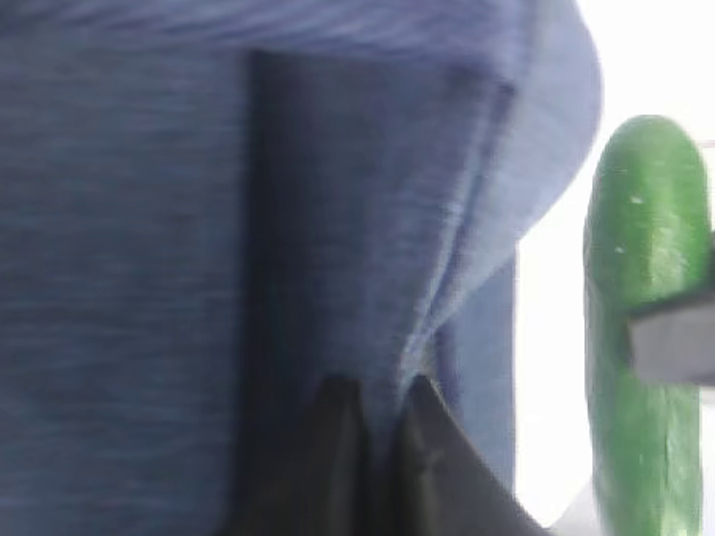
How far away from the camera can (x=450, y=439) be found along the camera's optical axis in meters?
0.097

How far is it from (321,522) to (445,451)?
20mm

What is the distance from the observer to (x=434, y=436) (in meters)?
0.098

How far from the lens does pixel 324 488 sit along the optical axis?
86 mm

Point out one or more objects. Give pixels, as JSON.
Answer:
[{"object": "cucumber", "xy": [646, 456]}]

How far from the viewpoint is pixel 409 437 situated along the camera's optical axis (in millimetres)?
98

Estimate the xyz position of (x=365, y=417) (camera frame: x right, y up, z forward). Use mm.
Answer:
(1, -20, 106)

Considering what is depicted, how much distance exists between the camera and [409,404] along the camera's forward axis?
107 mm

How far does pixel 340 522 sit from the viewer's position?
0.082 metres

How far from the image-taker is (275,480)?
0.088 meters

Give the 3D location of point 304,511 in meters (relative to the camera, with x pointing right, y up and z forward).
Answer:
(-0.006, -0.025, 0.082)

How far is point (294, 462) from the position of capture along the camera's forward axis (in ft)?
0.301
